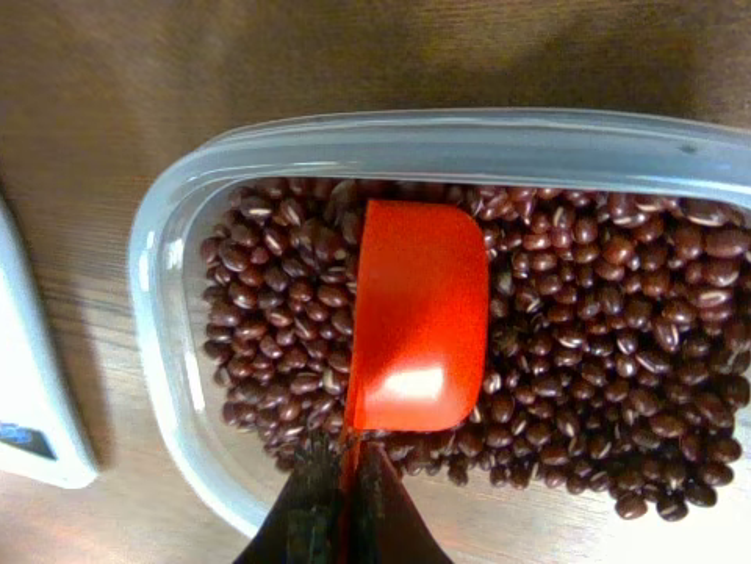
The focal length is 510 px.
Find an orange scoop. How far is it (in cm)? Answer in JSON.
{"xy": [421, 314], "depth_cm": 10.5}
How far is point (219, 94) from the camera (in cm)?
18.7
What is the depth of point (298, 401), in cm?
14.4
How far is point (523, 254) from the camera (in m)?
0.124
